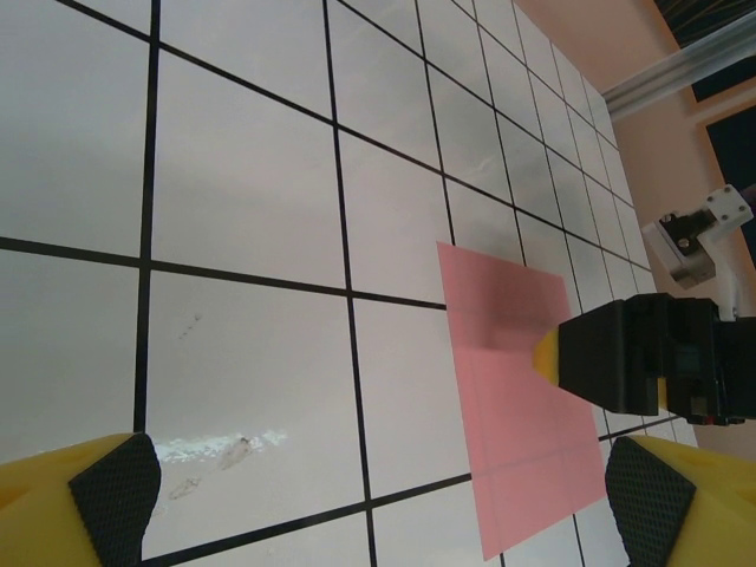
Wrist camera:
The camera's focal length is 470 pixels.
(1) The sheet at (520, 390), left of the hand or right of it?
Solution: right
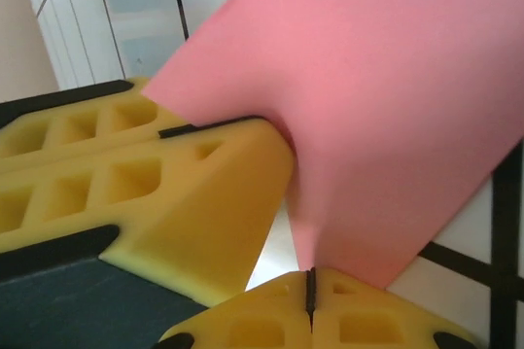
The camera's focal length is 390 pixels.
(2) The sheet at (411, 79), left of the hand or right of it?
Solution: right
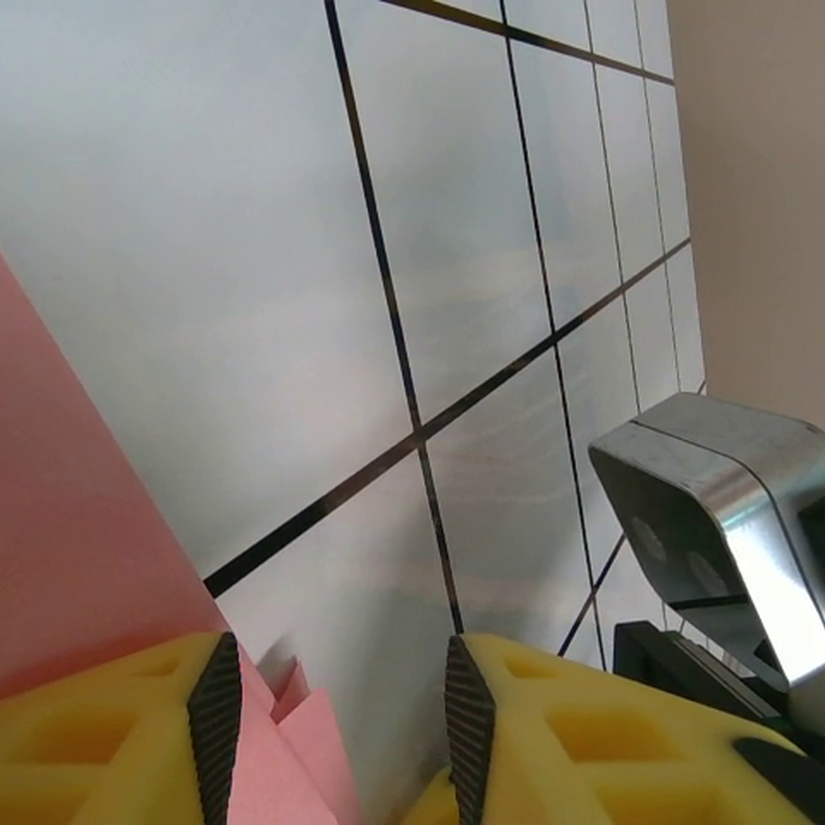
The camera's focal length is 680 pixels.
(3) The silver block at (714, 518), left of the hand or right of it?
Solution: right
